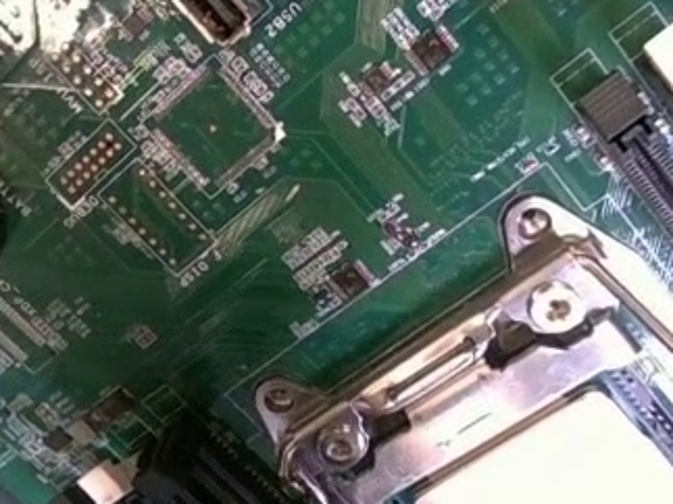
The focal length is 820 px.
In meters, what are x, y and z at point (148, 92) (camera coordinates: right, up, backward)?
(-0.031, 0.026, -0.134)

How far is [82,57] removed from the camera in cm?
13.2

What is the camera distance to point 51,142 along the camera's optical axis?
0.138 metres

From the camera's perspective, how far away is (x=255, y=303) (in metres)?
0.149

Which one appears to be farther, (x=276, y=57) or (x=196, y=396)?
(x=196, y=396)

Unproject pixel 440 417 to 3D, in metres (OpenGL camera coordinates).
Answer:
(0.018, -0.030, -0.148)

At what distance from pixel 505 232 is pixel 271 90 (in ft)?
0.148

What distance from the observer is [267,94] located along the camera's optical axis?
0.134m

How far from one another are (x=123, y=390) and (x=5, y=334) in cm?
2.6

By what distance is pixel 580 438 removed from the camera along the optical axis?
5.81 inches

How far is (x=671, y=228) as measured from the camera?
138 millimetres

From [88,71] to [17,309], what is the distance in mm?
49

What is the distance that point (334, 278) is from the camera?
5.73 inches

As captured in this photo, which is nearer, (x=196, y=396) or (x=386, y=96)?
(x=386, y=96)

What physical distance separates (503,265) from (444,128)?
27 millimetres

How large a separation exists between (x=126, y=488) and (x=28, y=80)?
0.074 m

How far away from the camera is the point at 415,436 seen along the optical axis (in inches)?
5.88

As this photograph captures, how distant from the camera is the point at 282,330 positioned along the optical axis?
151 mm

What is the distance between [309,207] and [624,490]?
0.077m

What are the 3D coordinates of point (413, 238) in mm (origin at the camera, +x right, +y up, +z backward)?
(13, 2, -142)
